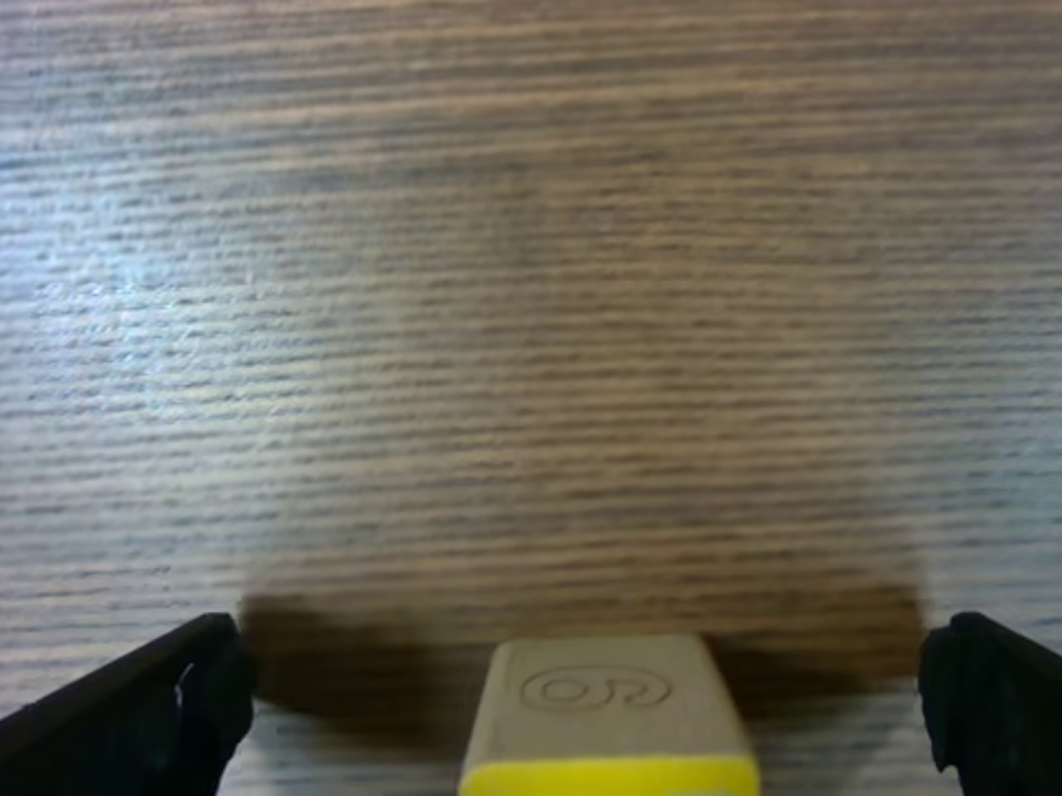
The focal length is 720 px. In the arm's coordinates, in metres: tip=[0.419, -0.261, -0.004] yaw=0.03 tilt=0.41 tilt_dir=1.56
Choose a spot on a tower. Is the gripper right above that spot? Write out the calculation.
Tower: pixel (607, 713)
Going straight down, the gripper lands at: (590, 653)
Offset right in the image ~ 0.002 m
Offset up in the image ~ -0.001 m
Image right, in the arm's axes = (cos(yaw), sin(yaw)) = (cos(0.03), sin(0.03)) = (1.000, 0.030)
Image up, in the arm's axes = (-sin(yaw), cos(yaw)) = (-0.030, 1.000)
Move = offset right * image right + offset up * image up = 0.002 * (1.000, 0.030) + (-0.001) * (-0.030, 1.000) = (0.002, -0.001) m
Target = tip + move = (0.419, -0.261) + (0.002, -0.001) = (0.421, -0.262) m
Length of the move = sqrt(0.002**2 + (-0.001)**2) = 0.002 m
Lined up (within 0.02 m)? 0.002 < 0.02, so yes
